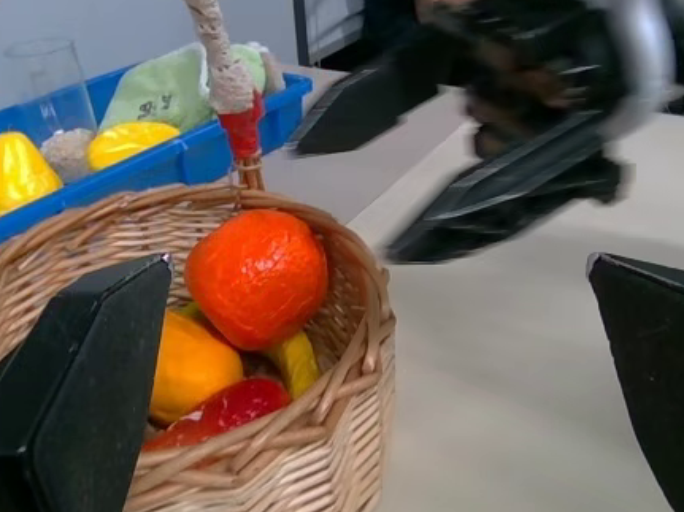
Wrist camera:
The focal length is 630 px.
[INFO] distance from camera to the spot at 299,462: 22.1 cm
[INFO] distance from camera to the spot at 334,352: 33.9 cm
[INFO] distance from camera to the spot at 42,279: 32.3 cm
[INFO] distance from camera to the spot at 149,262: 9.4 cm
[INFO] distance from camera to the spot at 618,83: 18.4 cm
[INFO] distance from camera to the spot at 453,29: 22.1 cm
